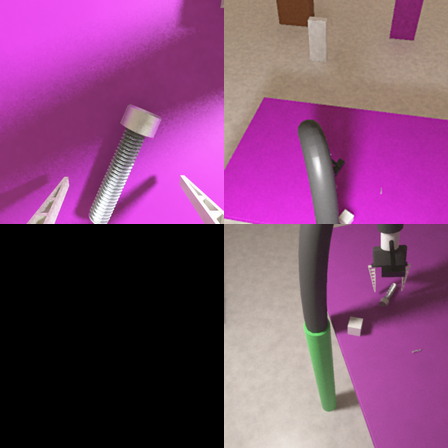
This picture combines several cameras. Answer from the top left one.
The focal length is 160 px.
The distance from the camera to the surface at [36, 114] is 16.6 centimetres.
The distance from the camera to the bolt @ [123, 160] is 13.3 centimetres.
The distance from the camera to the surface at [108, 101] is 15.7 centimetres.
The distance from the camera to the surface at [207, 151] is 14.8 centimetres.
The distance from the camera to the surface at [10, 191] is 17.3 centimetres.
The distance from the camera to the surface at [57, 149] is 16.5 centimetres.
